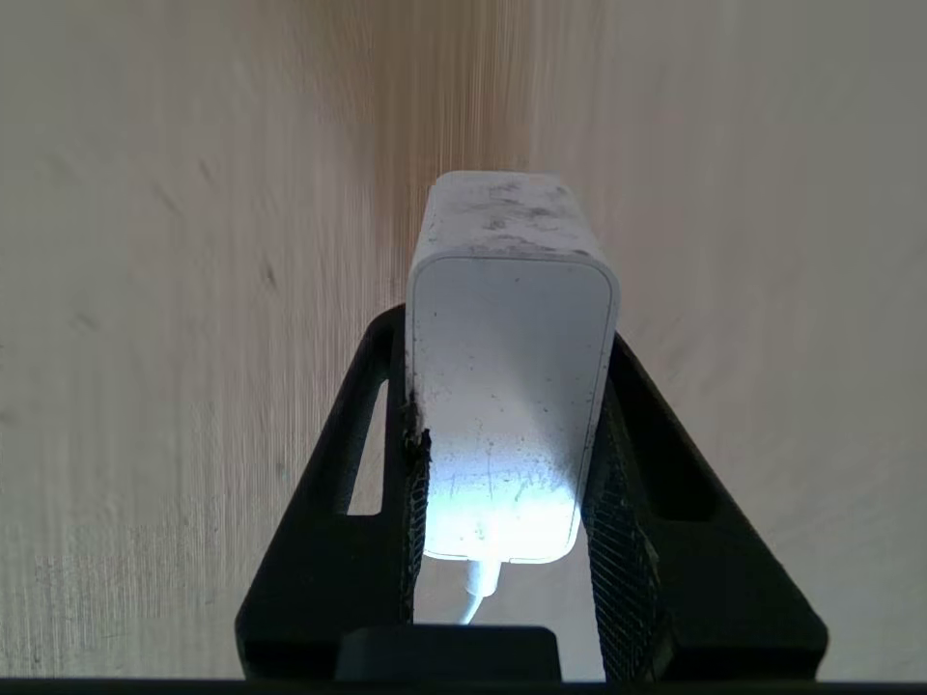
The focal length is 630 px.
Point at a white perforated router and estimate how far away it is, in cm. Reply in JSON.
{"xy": [511, 292], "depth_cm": 8.6}
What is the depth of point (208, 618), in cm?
17.8
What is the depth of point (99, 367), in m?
0.173
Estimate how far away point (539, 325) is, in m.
0.088
